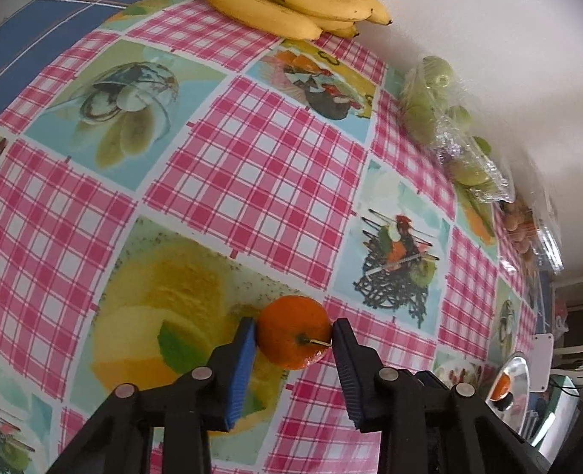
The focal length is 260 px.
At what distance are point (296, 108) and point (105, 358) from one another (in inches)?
8.31

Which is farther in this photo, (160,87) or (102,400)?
(160,87)

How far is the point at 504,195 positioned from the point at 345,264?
0.233 m

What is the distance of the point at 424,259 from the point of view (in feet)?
0.677

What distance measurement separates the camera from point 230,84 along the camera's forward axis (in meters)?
0.170

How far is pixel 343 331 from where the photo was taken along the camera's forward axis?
101 mm

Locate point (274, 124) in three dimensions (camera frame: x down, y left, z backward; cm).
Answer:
(-8.2, 1.2, -17.6)

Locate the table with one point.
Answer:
(31, 15)

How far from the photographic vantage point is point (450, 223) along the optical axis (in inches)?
9.31

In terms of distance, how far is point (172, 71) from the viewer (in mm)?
154

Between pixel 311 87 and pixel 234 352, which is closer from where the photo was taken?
pixel 234 352

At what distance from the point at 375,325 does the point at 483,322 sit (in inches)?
7.17

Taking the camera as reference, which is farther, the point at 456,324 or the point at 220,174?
the point at 456,324

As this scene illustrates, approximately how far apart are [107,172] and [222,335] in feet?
0.379

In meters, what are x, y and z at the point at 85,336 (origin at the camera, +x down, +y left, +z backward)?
(0.049, 0.108, -0.097)

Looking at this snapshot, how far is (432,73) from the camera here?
0.220 meters

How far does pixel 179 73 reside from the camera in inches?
6.14

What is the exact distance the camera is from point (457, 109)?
264 millimetres
